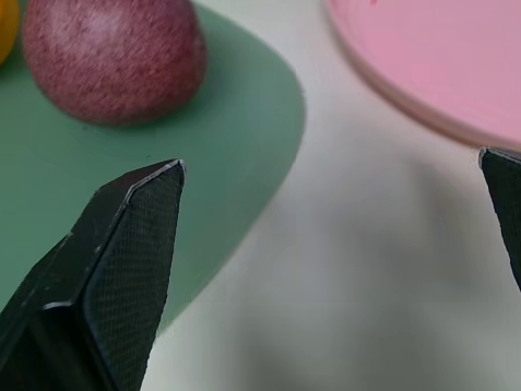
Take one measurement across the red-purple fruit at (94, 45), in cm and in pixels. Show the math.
Actual size ≈ 6.0 cm
Edge pixels: (23, 45), (204, 45)
Apparent size = 204 − 23 = 181 px
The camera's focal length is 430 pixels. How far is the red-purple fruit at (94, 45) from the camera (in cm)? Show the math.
Depth = focal length × actual size ÷ apparent size = 430 × 6.0 ÷ 181 = 14.3 cm
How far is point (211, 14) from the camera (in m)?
0.231
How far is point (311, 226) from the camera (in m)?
0.162
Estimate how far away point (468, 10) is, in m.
0.248
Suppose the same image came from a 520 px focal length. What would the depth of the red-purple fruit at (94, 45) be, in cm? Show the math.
Depth = focal length × actual size ÷ apparent size = 520 × 6.0 ÷ 181 = 17.2 cm
